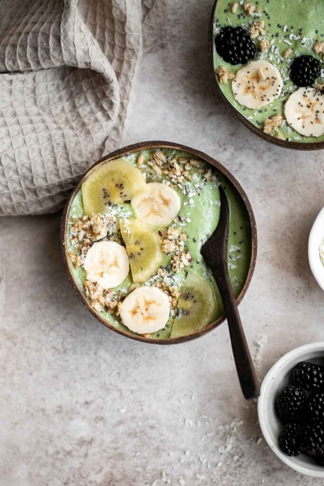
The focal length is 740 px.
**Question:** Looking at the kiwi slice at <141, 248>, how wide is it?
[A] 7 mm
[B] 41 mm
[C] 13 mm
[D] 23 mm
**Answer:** [D] 23 mm

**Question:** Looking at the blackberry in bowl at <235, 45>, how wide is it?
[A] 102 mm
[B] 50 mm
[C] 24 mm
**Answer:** [C] 24 mm

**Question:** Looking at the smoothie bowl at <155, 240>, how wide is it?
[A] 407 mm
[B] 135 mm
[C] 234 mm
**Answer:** [B] 135 mm

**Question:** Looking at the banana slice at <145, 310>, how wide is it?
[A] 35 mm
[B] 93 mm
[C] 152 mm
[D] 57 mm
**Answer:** [A] 35 mm

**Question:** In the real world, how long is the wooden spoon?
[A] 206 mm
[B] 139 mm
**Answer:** [B] 139 mm

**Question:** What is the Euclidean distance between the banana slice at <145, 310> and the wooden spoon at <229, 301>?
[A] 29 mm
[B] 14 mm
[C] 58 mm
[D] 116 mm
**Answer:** [C] 58 mm

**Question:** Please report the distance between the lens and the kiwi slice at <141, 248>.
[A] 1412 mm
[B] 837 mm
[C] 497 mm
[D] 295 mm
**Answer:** [C] 497 mm

